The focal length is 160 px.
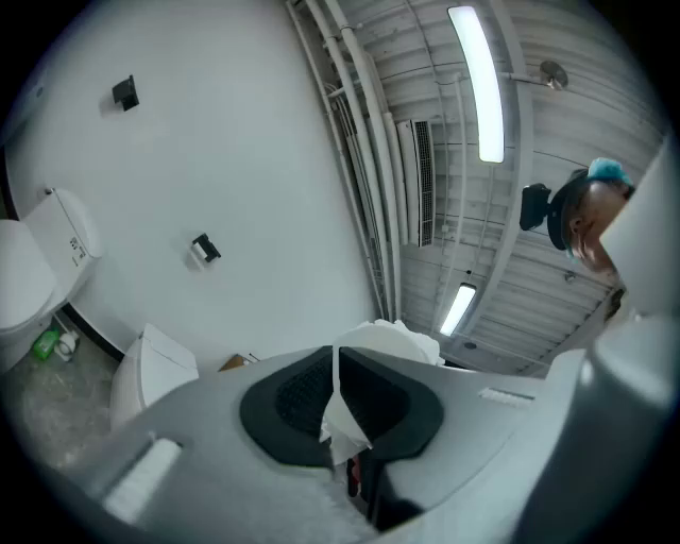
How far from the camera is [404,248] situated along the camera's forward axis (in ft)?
7.75

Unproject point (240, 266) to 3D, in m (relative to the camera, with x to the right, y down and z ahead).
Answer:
(-0.775, -0.033, 1.137)

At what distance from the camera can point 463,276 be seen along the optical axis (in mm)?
1955

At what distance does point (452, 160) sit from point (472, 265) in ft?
4.35

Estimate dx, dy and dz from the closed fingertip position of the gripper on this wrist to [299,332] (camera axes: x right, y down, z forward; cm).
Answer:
(-48.5, 67.0, 166.9)

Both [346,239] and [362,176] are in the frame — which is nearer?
[362,176]

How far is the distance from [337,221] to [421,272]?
1.60 m

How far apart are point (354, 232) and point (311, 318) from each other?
4.100 feet

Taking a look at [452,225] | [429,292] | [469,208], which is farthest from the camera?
[429,292]

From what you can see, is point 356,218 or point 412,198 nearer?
point 412,198

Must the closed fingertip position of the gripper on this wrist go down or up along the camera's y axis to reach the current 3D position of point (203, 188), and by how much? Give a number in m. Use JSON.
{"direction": "up", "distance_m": 0.594}

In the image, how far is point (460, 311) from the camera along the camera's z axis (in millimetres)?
1912

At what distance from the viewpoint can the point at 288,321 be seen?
64.04 inches

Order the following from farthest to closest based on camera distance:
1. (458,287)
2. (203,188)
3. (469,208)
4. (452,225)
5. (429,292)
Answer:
(429,292) → (458,287) → (452,225) → (469,208) → (203,188)

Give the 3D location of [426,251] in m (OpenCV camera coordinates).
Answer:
(1.249, -0.277, 2.139)

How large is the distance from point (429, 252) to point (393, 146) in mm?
1490

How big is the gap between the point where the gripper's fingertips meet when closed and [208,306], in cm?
135.2

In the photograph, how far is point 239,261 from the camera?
3.686 ft

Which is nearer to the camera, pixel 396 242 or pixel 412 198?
pixel 412 198

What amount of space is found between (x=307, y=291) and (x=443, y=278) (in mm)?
2016

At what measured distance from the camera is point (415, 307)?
3062mm

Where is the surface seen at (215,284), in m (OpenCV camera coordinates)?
(-0.922, 0.102, 1.011)

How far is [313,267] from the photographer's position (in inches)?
68.29

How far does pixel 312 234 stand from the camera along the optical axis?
161.4 cm

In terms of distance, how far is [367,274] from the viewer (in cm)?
266.5

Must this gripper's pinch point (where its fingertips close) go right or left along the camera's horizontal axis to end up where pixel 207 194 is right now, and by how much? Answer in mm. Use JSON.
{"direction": "left", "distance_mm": 891}

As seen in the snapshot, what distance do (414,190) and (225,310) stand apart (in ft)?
6.79
